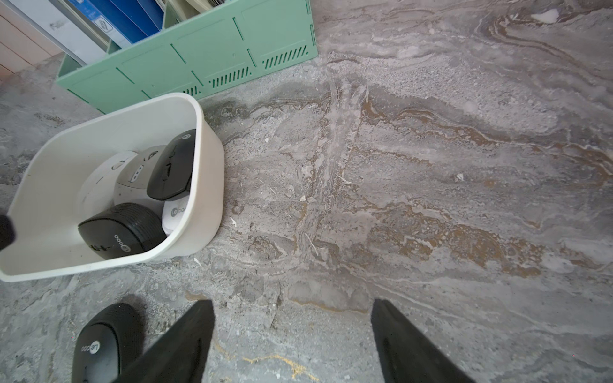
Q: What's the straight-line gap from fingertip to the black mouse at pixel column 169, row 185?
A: 17.8 cm
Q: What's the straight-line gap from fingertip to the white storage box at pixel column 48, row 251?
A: 32.3 cm
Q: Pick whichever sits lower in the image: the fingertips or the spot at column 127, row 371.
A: the spot at column 127, row 371
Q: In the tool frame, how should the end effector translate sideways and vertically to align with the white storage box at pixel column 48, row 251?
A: left: 28.5 cm, down: 8.3 cm
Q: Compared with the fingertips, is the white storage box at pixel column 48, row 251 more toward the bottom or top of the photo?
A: top
